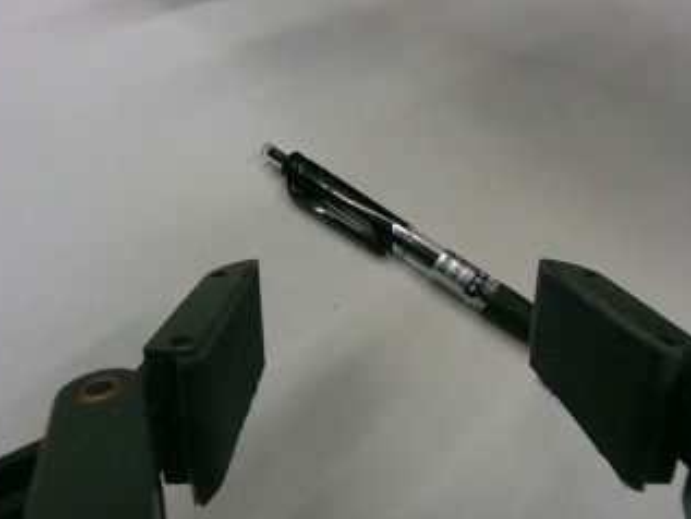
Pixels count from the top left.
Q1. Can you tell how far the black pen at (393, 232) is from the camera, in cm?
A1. 16.0

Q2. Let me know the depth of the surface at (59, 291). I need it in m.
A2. 0.147

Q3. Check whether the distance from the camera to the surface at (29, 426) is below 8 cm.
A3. no

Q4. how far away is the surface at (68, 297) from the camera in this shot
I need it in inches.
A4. 5.7

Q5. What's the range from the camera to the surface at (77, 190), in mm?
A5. 167

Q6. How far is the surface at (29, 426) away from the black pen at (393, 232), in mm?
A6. 117

